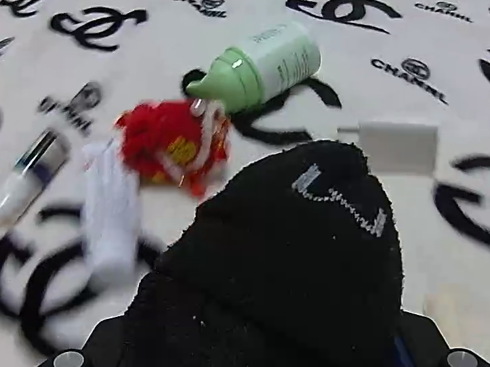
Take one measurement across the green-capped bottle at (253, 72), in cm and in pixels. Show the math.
Actual size ≈ 4.6 cm
Opposite edges: (237, 43), (269, 99)
Apparent size = √((269 - 237)² + (99 - 43)²) = 64 px
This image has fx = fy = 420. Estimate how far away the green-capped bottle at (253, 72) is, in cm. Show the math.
Depth = focal length · actual size / apparent size = 420 · 4.6 / 64 = 30.2 cm
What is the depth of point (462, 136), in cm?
27.6
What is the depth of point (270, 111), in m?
0.291
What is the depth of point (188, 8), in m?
0.395
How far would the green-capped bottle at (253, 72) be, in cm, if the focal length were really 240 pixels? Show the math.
Depth = focal length · actual size / apparent size = 240 · 4.6 / 64 = 17.2 cm
